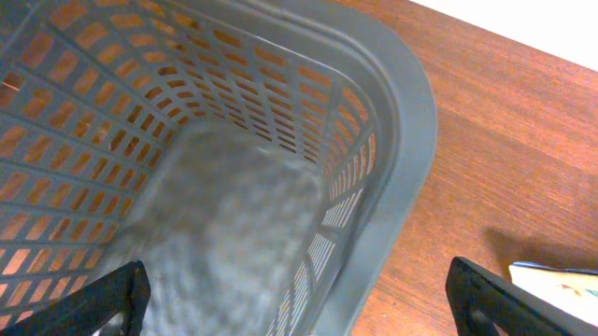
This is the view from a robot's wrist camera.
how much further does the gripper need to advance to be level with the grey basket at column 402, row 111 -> Still 72 mm.
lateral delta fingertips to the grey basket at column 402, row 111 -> For the grey basket at column 402, row 111: 50 mm to the right.
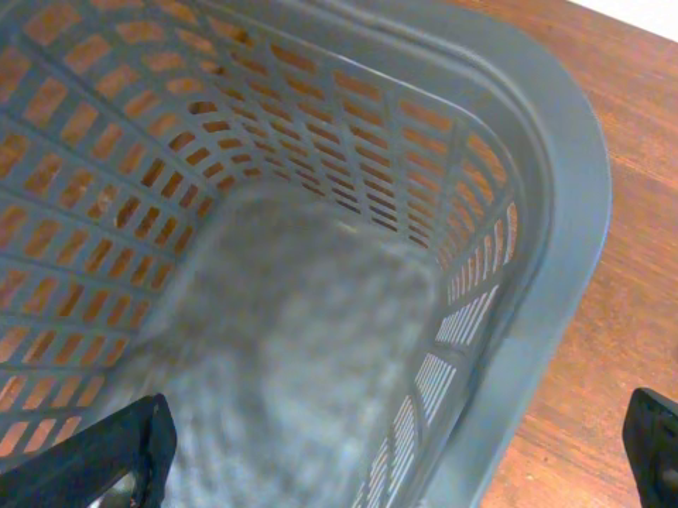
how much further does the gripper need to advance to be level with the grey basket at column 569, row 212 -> Still 63 mm.
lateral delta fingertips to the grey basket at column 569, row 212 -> For the grey basket at column 569, row 212: 53 mm to the right.
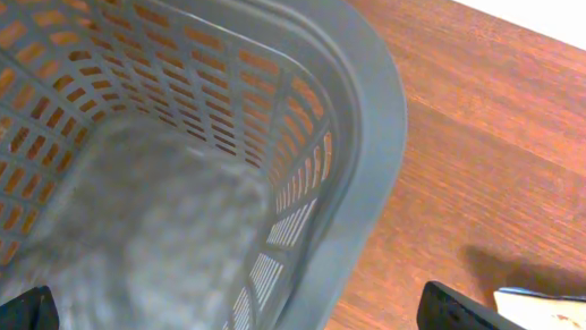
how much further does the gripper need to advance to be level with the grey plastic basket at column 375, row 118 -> Still 68 mm.
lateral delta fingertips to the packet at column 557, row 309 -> For the packet at column 557, row 309: 319 mm to the right.
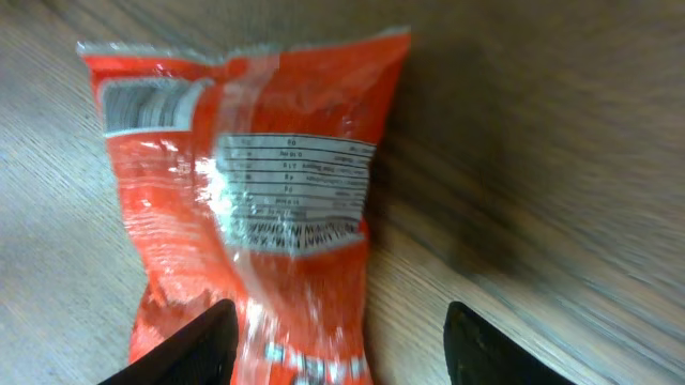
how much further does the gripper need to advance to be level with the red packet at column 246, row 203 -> Still 6 mm.
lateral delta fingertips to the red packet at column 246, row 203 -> For the red packet at column 246, row 203: 23 mm to the left.
